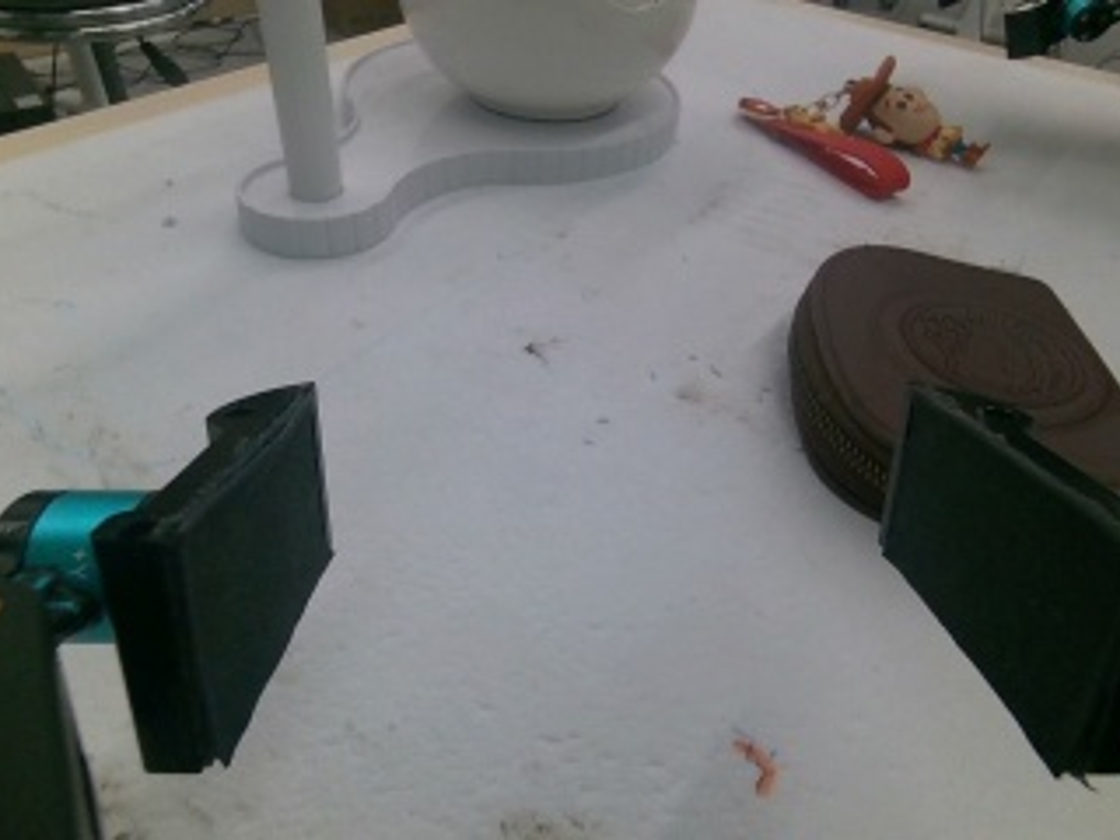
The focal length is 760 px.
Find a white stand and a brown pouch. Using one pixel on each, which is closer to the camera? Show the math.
White stand: at (432, 148), depth ~ 32.2 cm
Brown pouch: at (908, 316), depth ~ 22.3 cm
Compare the depths: 22.3 < 32.2
Answer: brown pouch
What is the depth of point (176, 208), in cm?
29.9
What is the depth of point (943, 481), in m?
0.095
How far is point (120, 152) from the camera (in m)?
0.332
